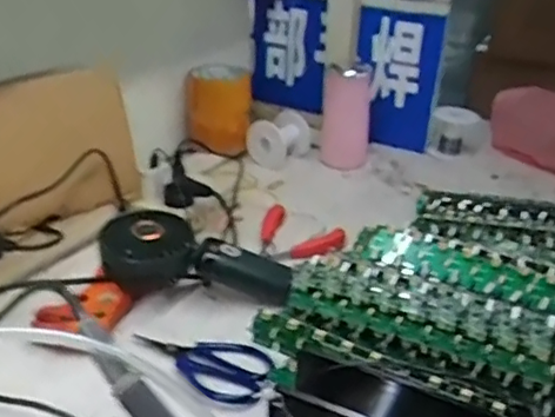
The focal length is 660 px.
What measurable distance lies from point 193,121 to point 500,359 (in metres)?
0.543

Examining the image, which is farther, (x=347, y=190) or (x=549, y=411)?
(x=347, y=190)

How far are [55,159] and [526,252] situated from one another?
1.568ft

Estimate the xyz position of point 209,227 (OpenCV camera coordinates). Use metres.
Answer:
(-0.076, 0.022, 0.748)

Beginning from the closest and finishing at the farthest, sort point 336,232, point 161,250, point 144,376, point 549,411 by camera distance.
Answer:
point 144,376, point 549,411, point 161,250, point 336,232

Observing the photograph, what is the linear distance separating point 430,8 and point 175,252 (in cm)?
51.4

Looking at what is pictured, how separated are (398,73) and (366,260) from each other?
1.556ft

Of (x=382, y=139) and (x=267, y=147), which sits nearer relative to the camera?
(x=267, y=147)

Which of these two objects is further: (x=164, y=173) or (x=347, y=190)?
(x=347, y=190)

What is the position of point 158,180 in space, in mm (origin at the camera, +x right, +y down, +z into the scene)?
(-134, -31, 754)

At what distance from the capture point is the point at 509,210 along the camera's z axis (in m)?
0.688

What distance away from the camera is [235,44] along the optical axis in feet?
3.317

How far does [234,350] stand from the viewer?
55.5 cm

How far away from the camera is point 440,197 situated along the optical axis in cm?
71.3

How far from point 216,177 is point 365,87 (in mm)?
240

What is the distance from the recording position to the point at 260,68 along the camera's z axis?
1023mm

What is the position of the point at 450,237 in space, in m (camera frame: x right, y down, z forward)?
(0.170, 0.028, 0.645)

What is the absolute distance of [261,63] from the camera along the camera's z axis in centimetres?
101.6

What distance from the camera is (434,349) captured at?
47.0 cm

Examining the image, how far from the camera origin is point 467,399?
44.8cm

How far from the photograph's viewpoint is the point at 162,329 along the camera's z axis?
1.960ft

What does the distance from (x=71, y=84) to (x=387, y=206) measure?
0.413m

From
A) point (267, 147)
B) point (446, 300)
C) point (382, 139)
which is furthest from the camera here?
point (382, 139)
